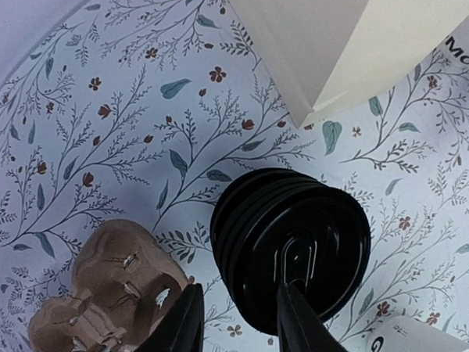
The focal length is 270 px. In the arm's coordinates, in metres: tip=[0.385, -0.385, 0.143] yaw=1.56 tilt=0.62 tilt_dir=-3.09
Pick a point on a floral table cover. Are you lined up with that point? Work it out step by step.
Floral table cover: pixel (145, 103)
Where the gripper would land if it went straight down: (243, 278)
Error right in the image ≈ -0.103 m
Error up in the image ≈ 0.136 m
Image right, in the arm's axes = (cos(yaw), sin(yaw)) = (cos(1.56), sin(1.56)) = (0.011, 1.000)
Image up, in the arm's axes = (-sin(yaw), cos(yaw)) = (-1.000, 0.011)
Move = error right × image right + error up × image up = -0.103 × (0.011, 1.000) + 0.136 × (-1.000, 0.011) = (-0.137, -0.102) m
New position = tip + move = (0.385, -0.385) + (-0.137, -0.102) = (0.248, -0.487) m
Distance to move = √((-0.137)² + (-0.102)²) = 0.171 m
Lined up (within 0.02 m)? 0.171 ≥ 0.02, so no
